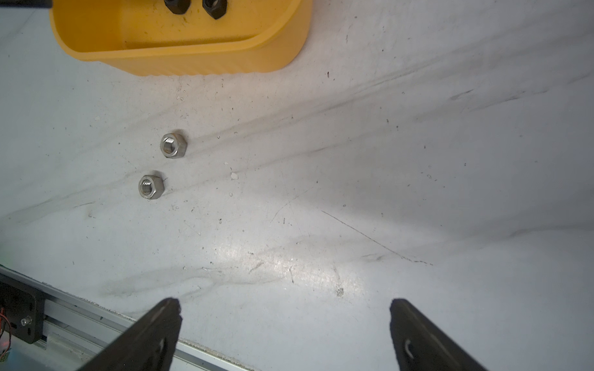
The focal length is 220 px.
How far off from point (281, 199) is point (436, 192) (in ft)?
0.436

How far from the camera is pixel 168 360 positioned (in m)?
0.084

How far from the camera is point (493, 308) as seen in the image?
0.179 meters

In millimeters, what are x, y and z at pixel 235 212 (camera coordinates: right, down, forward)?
(-64, 26, 223)

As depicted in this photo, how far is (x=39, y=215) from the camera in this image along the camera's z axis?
0.942ft

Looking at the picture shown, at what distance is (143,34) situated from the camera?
0.241 m

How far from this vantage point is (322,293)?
0.206 metres

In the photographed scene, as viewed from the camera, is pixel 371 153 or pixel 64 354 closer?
pixel 371 153

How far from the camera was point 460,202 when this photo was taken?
0.597ft

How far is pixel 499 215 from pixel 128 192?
0.369 metres

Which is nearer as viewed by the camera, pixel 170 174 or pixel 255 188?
pixel 255 188

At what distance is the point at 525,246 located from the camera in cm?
17.4

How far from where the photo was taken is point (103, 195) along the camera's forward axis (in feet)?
0.857

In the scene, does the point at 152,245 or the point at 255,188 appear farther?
the point at 152,245

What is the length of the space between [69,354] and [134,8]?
42.9cm

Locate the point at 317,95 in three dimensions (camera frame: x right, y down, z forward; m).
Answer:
(0.018, -0.078, 0.204)

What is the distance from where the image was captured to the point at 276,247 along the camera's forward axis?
21.5 cm

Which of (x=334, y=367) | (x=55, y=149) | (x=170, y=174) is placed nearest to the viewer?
(x=334, y=367)

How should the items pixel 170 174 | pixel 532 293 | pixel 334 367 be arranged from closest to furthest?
pixel 532 293 → pixel 334 367 → pixel 170 174

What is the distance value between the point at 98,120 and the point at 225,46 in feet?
0.753

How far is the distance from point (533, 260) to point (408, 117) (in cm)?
13.6

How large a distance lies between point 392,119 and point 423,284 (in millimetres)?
133

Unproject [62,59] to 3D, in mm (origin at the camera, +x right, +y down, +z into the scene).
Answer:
(-314, -158, 273)
